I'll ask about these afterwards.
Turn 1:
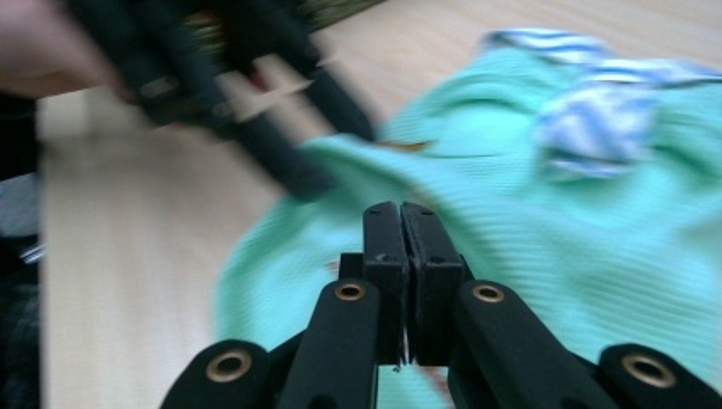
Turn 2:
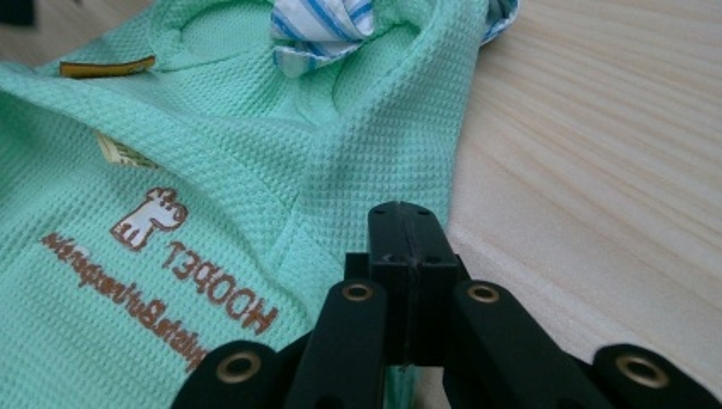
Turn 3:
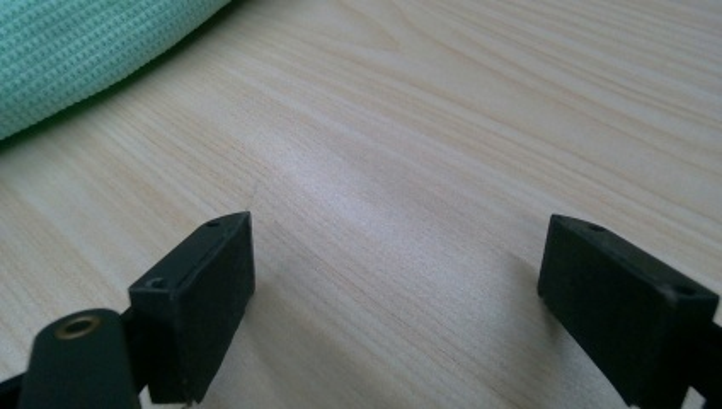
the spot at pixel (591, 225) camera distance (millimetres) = 79
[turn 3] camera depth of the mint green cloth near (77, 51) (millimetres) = 127
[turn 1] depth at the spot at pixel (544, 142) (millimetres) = 163
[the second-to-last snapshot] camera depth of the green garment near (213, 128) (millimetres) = 105
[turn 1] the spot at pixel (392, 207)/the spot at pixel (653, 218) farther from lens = spot at pixel (653, 218)
